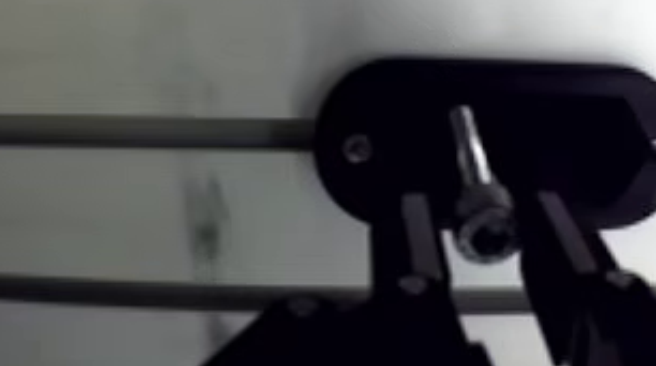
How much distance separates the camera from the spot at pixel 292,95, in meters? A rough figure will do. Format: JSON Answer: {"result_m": 0.22}
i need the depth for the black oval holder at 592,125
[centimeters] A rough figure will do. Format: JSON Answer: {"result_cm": 21}
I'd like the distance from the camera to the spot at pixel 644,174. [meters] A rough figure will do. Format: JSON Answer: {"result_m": 0.21}
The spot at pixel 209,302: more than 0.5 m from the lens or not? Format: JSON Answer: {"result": false}
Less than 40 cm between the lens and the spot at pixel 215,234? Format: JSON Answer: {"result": true}
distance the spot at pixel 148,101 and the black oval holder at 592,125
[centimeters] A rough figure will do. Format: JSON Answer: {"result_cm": 12}
